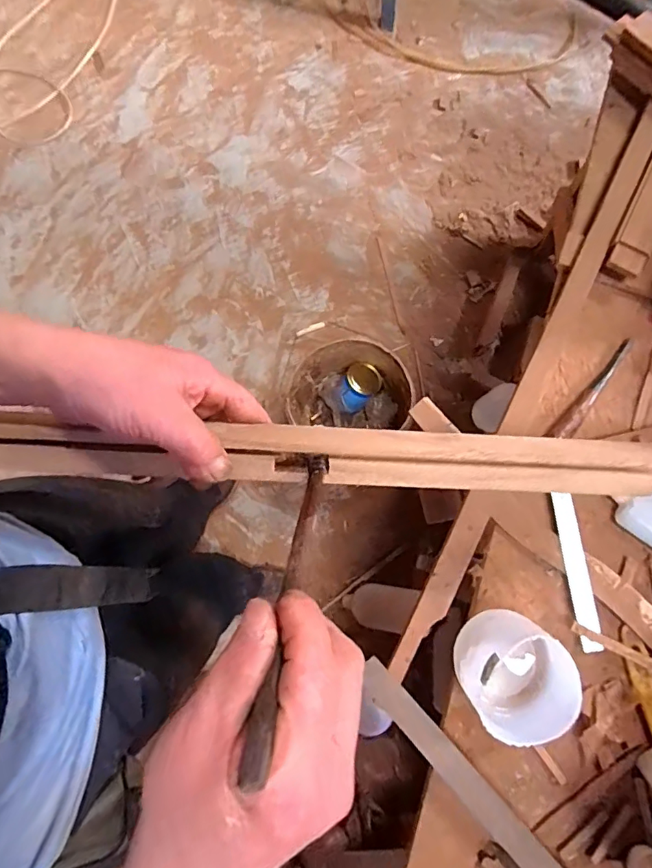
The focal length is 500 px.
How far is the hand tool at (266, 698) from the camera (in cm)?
24.5
